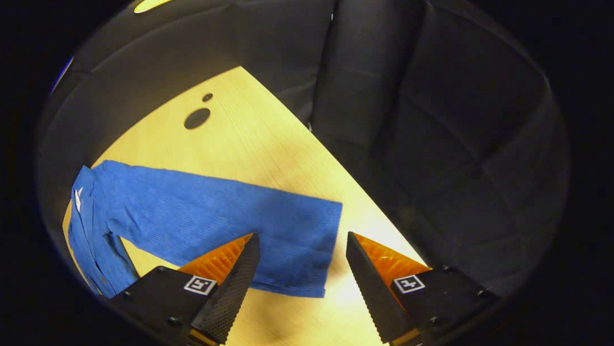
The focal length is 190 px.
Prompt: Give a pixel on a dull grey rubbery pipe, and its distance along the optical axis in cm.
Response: No dull grey rubbery pipe in view, so I can't say.

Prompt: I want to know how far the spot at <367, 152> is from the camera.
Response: 65.8 cm.

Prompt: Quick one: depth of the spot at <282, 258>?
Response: 15.4 cm.

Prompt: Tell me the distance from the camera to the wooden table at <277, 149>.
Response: 21.5 cm.

